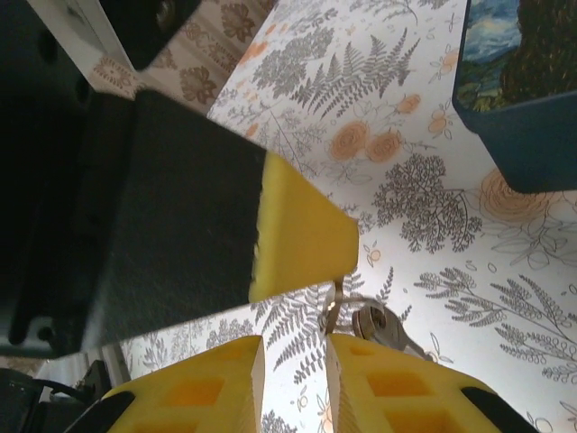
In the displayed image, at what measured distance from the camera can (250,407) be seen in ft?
0.221

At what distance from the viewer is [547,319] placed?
0.157 meters

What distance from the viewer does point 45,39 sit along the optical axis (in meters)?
0.070

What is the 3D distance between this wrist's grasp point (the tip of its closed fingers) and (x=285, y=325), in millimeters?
177

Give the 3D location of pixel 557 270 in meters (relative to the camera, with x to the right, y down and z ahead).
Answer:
(0.124, 0.025, 0.162)

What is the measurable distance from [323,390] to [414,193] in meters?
0.140

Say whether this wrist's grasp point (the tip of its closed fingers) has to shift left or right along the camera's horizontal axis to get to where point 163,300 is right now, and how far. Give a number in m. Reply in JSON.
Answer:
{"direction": "left", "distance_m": 0.028}

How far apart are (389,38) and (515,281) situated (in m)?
0.257

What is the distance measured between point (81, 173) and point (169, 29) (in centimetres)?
7.0

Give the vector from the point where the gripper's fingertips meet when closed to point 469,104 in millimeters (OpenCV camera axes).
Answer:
(73, -82, 52)

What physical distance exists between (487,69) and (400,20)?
0.224m

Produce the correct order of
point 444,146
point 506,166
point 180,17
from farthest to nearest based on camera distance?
point 444,146
point 506,166
point 180,17

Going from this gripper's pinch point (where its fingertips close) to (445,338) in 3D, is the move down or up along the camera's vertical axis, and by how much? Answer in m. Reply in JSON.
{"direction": "down", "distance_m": 0.028}

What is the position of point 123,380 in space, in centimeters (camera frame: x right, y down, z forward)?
(-19.0, 18.6, 39.6)

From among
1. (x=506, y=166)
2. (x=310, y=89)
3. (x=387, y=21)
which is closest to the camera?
(x=506, y=166)

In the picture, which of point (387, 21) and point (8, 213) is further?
point (387, 21)

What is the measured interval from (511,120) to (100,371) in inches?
19.18

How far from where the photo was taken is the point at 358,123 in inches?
12.16

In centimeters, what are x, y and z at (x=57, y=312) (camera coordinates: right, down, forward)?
(-5.1, 2.1, 7.6)

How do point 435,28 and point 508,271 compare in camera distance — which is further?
point 435,28

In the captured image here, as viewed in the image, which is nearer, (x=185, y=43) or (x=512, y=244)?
(x=512, y=244)

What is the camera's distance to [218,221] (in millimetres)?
78

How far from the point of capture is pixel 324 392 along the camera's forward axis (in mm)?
217

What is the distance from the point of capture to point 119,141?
0.273ft

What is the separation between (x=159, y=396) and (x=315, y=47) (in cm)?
43.9

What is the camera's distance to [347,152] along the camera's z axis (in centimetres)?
30.1

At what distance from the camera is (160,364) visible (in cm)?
35.5
